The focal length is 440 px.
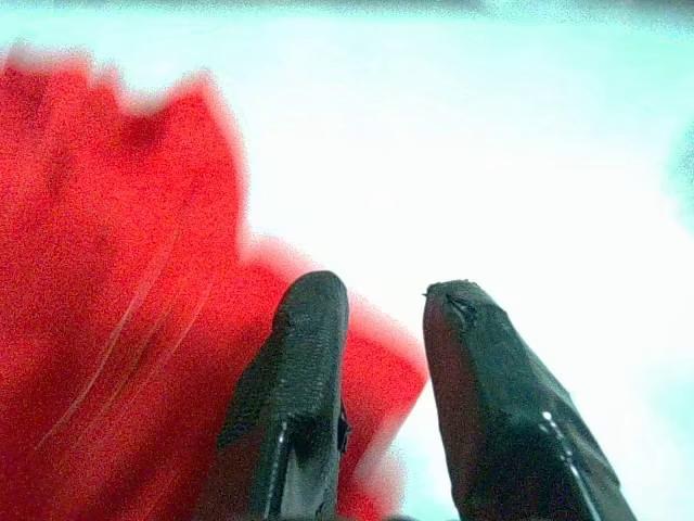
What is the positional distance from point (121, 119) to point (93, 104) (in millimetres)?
18

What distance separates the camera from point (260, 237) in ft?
0.67

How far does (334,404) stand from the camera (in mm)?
65

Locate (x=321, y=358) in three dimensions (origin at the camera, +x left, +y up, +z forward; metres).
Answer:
(0.004, -0.015, 0.068)

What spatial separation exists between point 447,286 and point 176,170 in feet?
0.55

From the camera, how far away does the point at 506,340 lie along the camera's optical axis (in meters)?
0.07

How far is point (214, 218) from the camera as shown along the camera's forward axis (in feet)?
0.65

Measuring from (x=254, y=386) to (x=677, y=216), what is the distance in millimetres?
298

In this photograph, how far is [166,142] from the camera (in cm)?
22.8

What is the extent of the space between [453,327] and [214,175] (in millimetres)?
178

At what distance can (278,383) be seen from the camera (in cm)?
6.3

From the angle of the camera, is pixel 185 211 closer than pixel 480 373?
No

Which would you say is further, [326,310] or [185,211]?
[185,211]

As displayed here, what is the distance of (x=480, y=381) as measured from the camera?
64 mm

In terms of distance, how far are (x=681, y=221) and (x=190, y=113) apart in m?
0.30

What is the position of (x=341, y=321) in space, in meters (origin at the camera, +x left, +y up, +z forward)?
(0.002, -0.011, 0.082)

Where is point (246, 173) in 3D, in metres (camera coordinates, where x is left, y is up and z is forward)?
(0.056, 0.050, 0.237)

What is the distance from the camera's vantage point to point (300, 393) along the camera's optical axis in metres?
0.06

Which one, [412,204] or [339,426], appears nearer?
[339,426]

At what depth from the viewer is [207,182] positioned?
0.704 ft

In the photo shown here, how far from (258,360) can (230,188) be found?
0.17m
